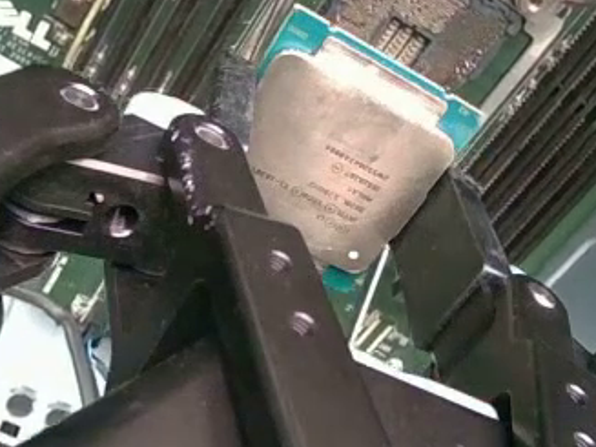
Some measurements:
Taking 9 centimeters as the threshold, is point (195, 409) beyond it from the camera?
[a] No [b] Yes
[a]
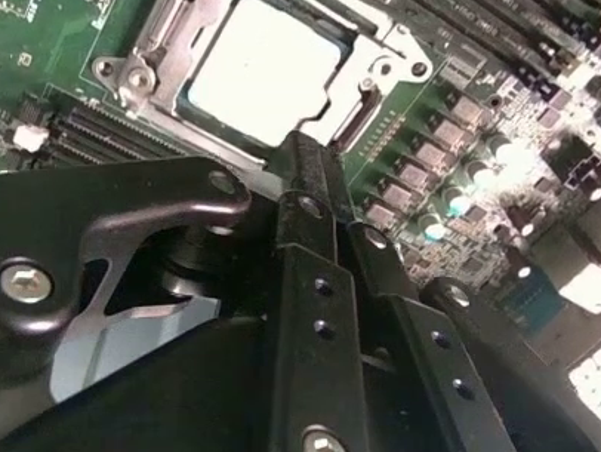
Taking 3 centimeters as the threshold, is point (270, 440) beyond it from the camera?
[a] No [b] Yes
[b]
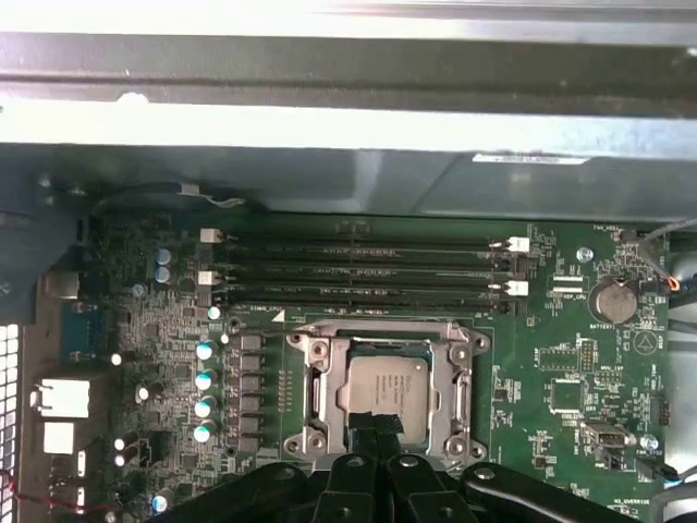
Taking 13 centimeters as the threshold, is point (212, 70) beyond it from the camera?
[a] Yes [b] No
[b]
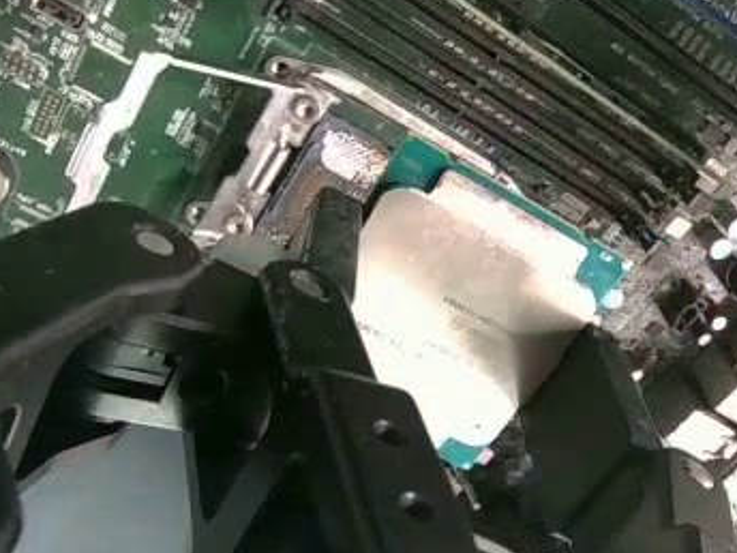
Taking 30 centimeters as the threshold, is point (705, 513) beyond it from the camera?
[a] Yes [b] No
[b]
